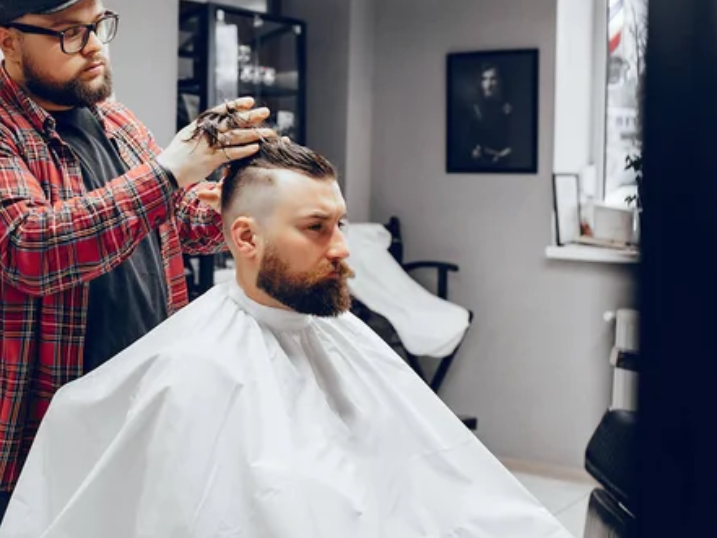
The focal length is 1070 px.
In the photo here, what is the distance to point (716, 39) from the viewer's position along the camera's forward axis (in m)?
0.38

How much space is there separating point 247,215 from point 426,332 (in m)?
2.67

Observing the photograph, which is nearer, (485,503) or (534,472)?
(485,503)

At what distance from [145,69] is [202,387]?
107 inches

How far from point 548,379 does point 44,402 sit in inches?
130

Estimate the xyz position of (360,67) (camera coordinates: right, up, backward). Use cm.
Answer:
(1, 93, -496)

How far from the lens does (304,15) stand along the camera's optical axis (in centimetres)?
500

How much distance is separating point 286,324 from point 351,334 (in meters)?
0.13

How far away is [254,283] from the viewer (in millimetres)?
1732

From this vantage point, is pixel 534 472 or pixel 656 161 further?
pixel 534 472

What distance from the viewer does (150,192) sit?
1.53 m

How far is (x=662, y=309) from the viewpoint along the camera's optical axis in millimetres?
397

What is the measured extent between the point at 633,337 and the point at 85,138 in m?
1.49

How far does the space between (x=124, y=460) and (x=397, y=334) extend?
2796 mm

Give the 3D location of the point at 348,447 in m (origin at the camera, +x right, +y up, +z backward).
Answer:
(-0.01, -0.27, -1.61)

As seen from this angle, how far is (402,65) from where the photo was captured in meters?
4.97

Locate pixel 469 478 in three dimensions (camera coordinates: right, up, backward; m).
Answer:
(0.17, -0.31, -1.61)

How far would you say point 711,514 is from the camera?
410mm

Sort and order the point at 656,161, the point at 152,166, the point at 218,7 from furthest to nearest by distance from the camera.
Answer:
the point at 218,7 → the point at 152,166 → the point at 656,161

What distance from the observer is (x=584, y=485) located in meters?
4.50

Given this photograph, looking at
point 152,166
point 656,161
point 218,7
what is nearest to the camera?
point 656,161

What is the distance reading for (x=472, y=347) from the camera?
4.83 m

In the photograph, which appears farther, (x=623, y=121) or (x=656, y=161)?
(x=623, y=121)
